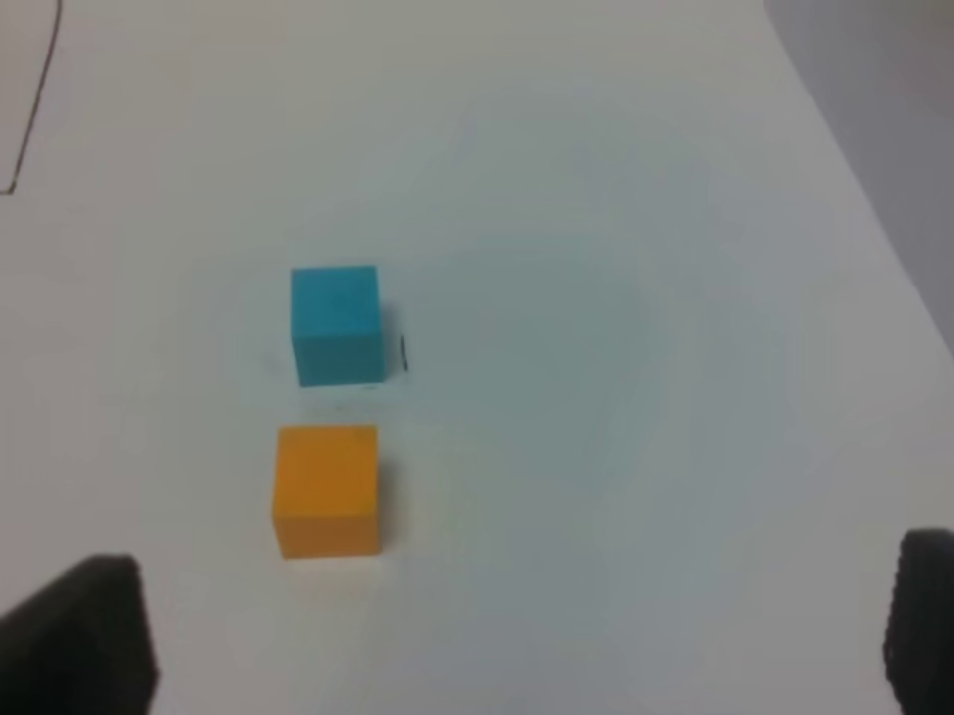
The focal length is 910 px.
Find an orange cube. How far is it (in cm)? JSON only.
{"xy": [325, 465], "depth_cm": 36.5}
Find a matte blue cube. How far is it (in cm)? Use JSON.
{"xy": [336, 304], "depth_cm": 41.2}
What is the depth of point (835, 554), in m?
0.395
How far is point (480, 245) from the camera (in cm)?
50.1
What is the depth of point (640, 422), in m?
0.432
